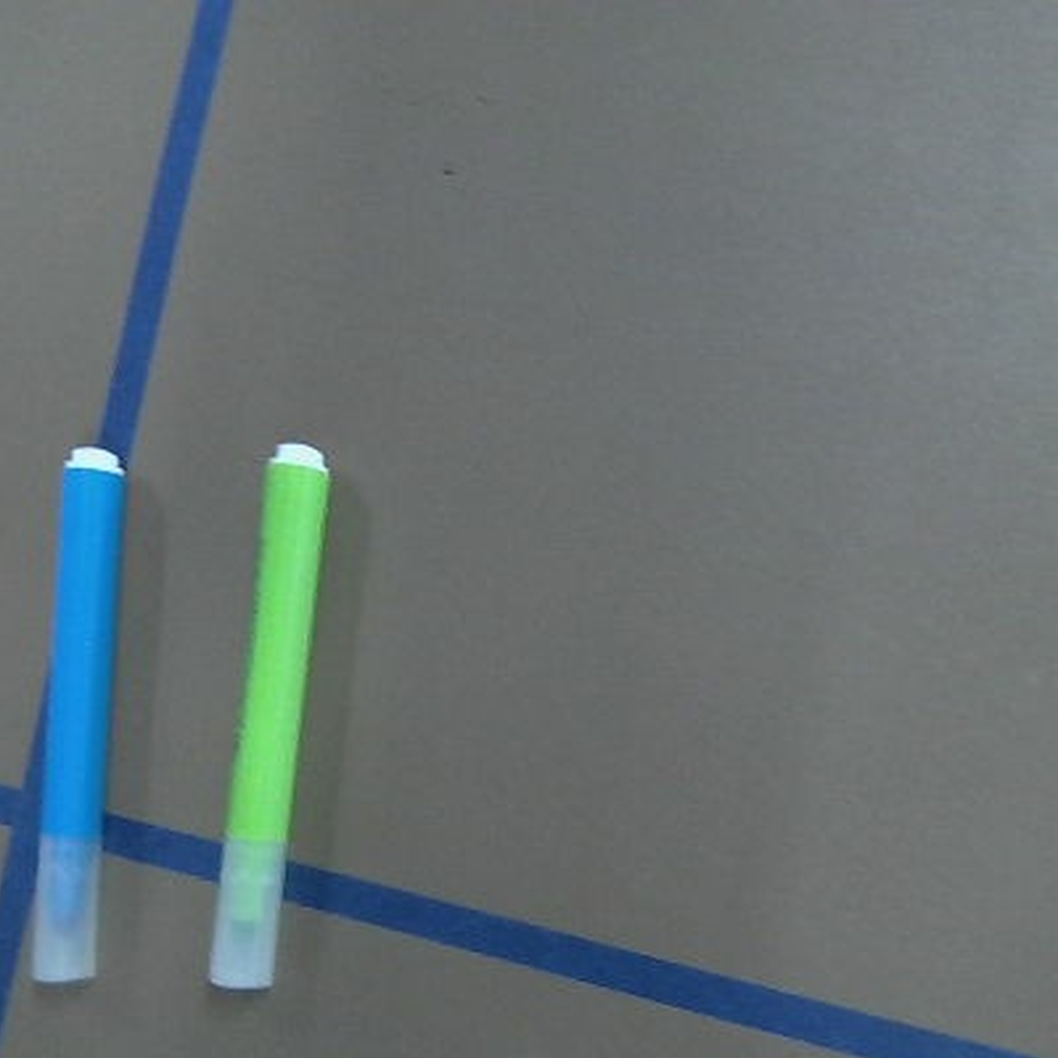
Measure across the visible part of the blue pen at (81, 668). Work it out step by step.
Actual size ≈ 13.3 cm
Edge pixels: (62, 978), (96, 448)
Apparent size = √((96 - 62)² + (978 - 448)²) = 531 px
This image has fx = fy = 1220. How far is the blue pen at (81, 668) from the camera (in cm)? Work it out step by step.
Distance = focal length · actual size / apparent size = 1220 · 13.3 / 531 = 30.6 cm
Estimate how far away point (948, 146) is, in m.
0.295
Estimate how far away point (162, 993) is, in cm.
30.3
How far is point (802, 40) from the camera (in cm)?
30.2
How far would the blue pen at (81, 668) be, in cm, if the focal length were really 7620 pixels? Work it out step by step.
Distance = focal length · actual size / apparent size = 7620 · 13.3 / 531 = 190.9 cm
